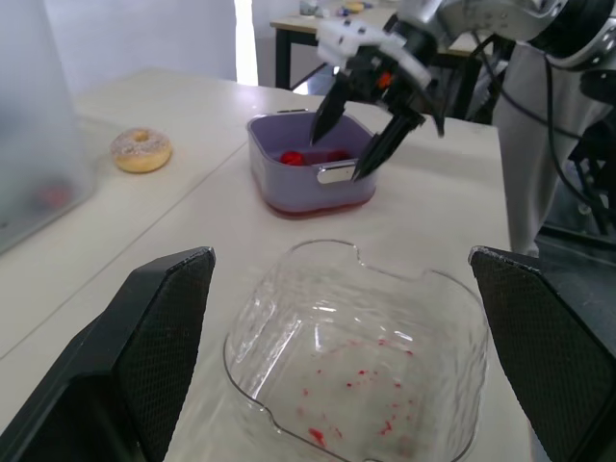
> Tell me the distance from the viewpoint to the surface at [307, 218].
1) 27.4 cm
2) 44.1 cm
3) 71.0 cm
2)
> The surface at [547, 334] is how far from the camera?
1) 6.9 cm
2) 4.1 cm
1)
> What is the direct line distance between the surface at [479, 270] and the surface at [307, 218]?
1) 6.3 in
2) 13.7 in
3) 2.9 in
2)
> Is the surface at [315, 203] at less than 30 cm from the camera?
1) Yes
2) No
2)
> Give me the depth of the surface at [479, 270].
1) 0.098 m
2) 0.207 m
1)
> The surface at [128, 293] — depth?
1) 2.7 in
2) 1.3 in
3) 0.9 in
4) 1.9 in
1)
